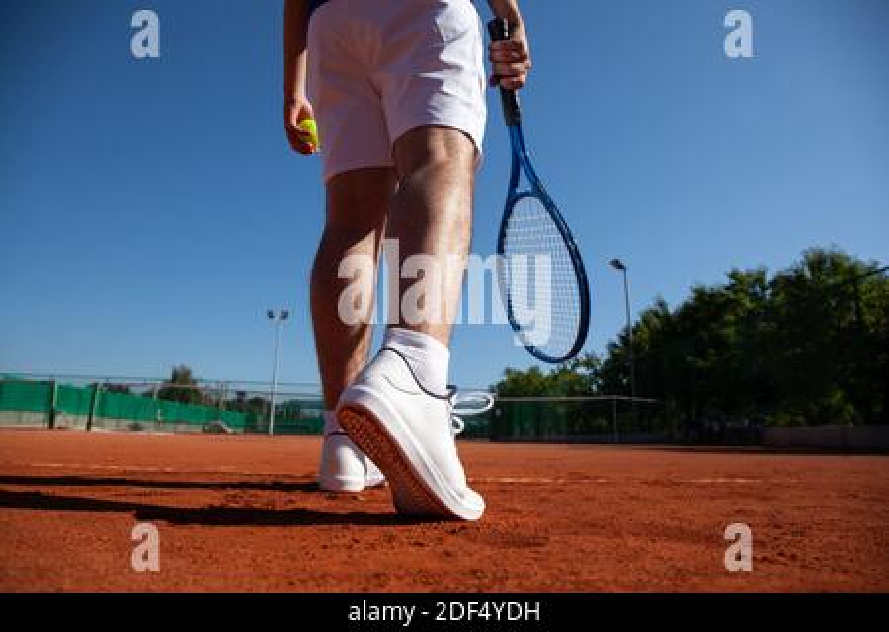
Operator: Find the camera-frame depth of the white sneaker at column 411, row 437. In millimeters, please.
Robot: Estimated at 976 millimeters.
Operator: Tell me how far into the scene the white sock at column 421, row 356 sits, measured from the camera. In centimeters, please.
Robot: That's 102.1 centimeters.
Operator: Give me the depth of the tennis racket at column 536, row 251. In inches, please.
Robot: 63.1 inches or so.
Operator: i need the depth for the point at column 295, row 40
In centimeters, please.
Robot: Around 149.3 centimeters.
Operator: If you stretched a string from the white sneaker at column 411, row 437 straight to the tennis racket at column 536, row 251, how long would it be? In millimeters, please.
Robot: They're about 710 millimeters apart.
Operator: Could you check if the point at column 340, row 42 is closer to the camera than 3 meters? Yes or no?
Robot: Yes
